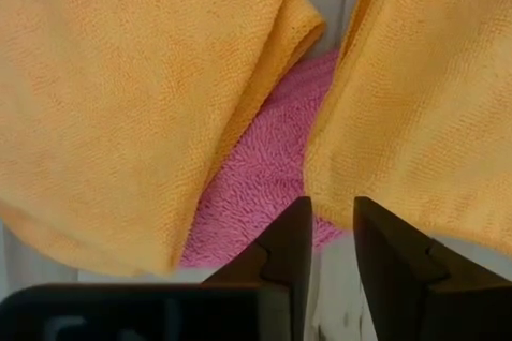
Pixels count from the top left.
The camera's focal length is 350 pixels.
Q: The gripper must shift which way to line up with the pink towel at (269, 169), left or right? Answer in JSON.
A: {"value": "left"}
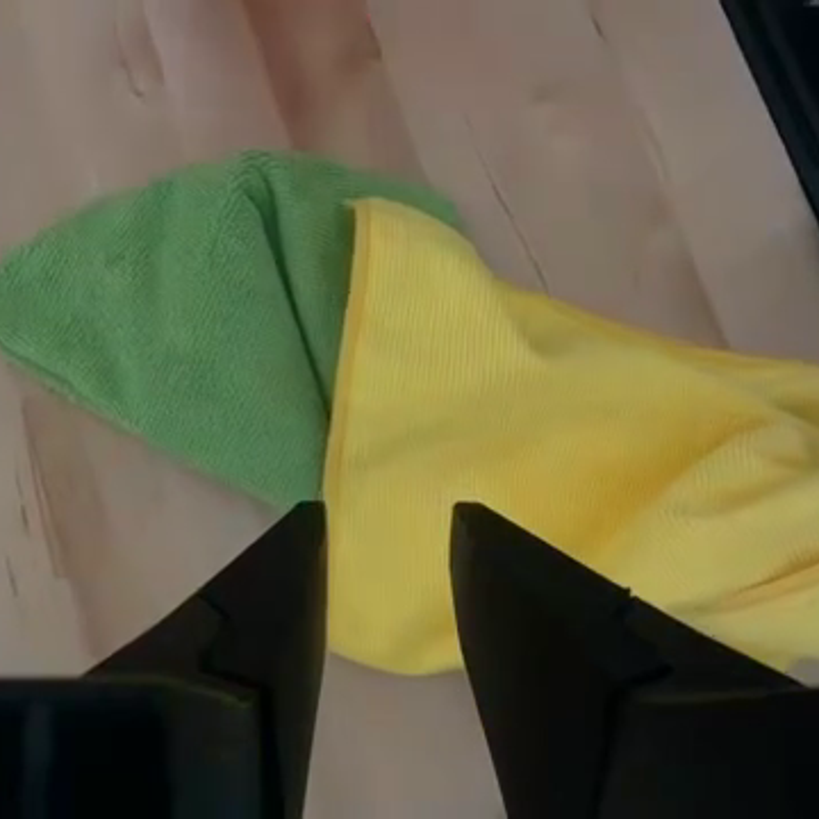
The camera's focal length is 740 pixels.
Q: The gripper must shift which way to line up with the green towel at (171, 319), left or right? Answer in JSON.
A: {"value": "left"}
